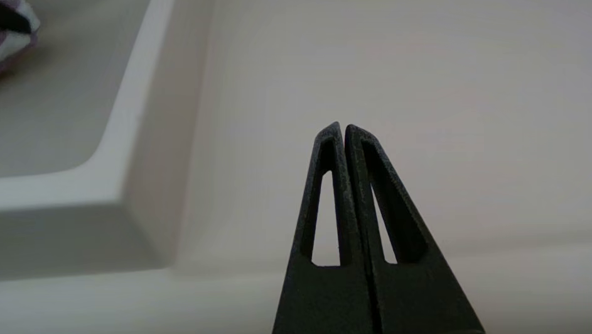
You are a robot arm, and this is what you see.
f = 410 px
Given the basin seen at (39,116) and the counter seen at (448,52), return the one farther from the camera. The basin.
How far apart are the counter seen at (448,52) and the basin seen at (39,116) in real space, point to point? About 12.2 in, straight-line.
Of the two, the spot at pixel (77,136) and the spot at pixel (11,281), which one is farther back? Probably the spot at pixel (77,136).
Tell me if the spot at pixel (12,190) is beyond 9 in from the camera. No
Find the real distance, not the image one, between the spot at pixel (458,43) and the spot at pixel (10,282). 11.8 in
